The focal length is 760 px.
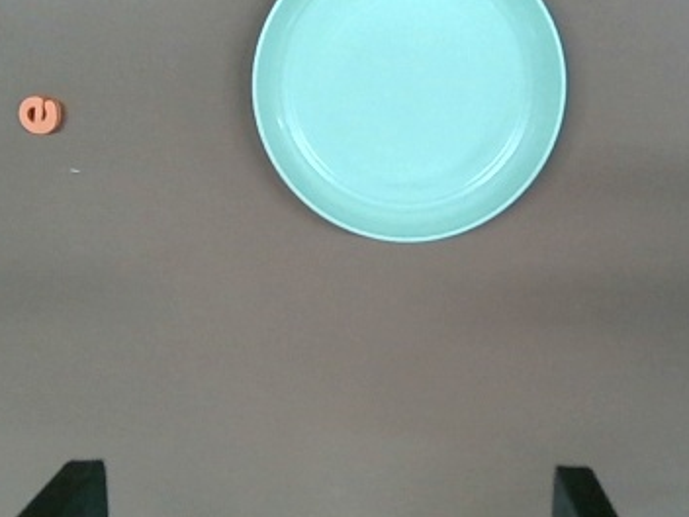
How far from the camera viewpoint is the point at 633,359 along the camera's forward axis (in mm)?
548

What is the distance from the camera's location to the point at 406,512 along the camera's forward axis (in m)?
0.604

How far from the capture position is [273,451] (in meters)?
0.593

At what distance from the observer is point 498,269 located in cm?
53.1

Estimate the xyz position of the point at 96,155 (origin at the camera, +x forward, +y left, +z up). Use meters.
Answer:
(0.522, 0.169, 0.071)

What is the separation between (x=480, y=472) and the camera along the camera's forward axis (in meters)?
0.588

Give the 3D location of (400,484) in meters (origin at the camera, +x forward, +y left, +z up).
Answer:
(0.596, -0.044, -0.174)

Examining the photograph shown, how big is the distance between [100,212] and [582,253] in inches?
13.29

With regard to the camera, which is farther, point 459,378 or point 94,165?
point 459,378

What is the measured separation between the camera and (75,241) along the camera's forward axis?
0.545m

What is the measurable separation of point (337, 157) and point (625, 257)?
213mm

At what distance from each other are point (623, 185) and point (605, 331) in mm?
109

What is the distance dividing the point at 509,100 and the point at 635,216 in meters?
0.122

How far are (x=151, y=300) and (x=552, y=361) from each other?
294mm

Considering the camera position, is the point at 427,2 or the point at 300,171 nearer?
the point at 427,2

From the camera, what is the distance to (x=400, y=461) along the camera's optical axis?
0.589m

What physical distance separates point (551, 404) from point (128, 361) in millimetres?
315

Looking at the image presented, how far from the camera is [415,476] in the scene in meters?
0.593

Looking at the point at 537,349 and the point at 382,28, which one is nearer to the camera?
the point at 382,28

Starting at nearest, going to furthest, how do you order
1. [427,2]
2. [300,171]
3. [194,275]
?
[427,2], [300,171], [194,275]

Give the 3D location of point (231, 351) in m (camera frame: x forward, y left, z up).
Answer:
(0.567, 0.082, -0.067)

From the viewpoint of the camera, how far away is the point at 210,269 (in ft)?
1.791

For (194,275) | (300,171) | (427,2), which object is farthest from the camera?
(194,275)
